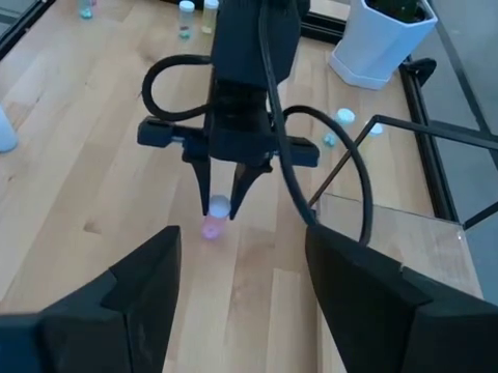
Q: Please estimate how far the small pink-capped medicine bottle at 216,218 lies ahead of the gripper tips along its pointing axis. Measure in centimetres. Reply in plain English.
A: Along the tool axis, the small pink-capped medicine bottle at 216,218 sits beyond the tool tip by 25.0 cm.
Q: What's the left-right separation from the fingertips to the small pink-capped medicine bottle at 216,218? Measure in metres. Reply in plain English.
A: Lining my fingers up with the small pink-capped medicine bottle at 216,218 takes a sideways move of 0.011 m to the left.
